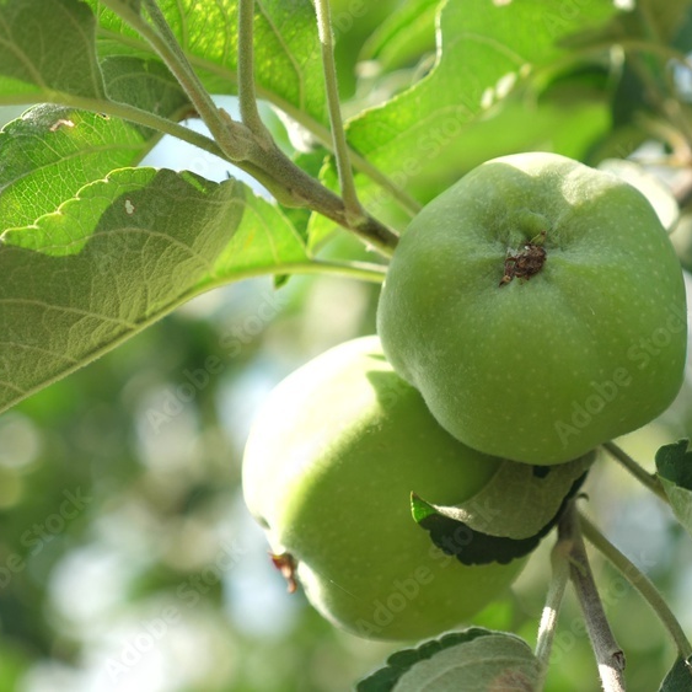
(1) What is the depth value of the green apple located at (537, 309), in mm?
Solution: 336
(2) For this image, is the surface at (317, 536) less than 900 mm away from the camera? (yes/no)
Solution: Yes
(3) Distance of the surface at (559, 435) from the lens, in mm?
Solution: 344
